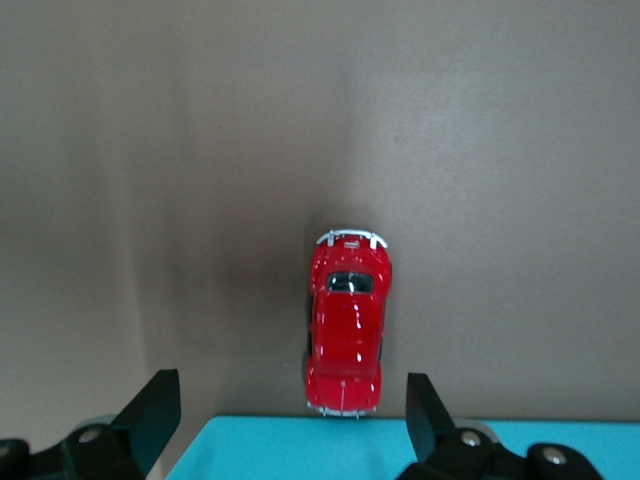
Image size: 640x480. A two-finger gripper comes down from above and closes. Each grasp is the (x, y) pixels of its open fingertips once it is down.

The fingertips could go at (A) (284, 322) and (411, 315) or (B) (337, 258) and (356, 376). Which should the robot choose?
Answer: A

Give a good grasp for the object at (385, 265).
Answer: [[294, 316], [399, 322]]

